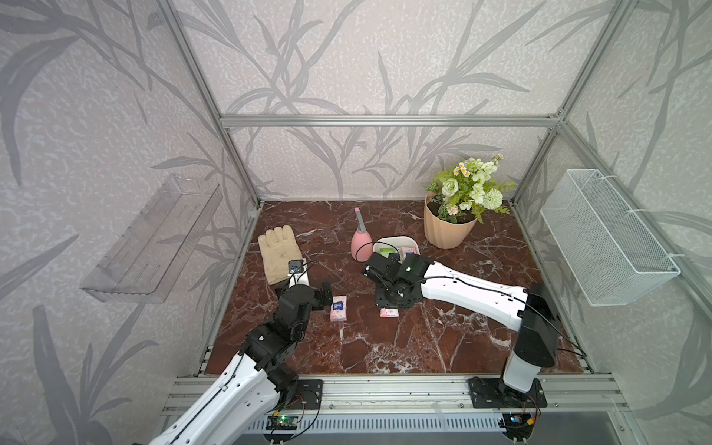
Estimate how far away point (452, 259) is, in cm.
103.5
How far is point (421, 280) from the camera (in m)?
0.526
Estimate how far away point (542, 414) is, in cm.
71.6
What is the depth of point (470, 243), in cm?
108.4
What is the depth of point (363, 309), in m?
0.908
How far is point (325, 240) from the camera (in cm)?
109.2
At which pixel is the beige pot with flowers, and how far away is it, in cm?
(449, 221), 92.4 cm
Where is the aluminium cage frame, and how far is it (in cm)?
(361, 396), 75.7 cm
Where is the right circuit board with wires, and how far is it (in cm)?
(517, 426), 72.3 cm
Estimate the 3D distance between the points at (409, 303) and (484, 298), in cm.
25.4
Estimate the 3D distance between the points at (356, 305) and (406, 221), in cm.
42.2
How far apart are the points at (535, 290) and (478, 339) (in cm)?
45.7
